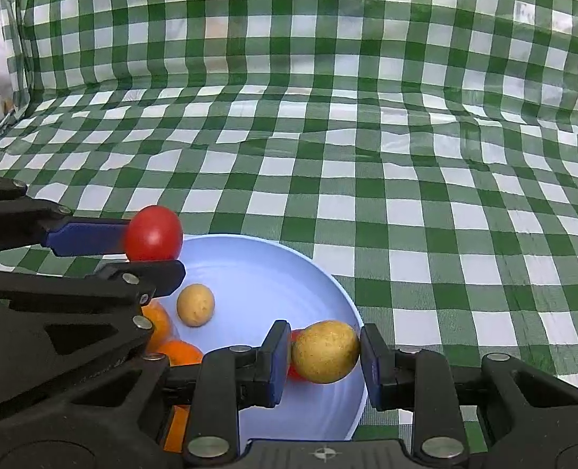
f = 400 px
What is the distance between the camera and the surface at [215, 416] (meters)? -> approx. 0.068 meters
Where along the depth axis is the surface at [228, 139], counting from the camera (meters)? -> approx. 0.453 meters
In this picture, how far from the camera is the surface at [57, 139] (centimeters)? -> approx. 47.1 centimeters
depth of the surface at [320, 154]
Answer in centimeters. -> approx. 42.2 centimeters
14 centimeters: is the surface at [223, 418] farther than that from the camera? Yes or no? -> no
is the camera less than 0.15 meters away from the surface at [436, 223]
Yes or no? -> no
